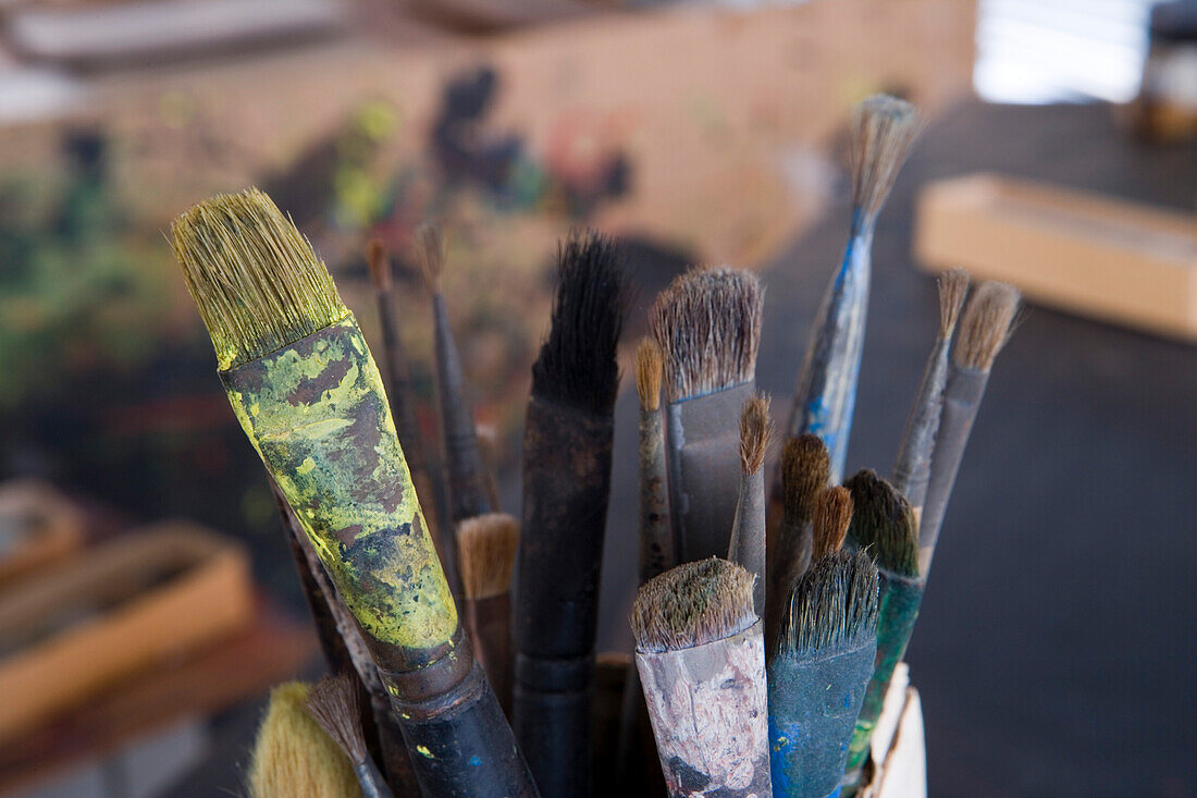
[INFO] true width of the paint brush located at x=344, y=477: 1in.
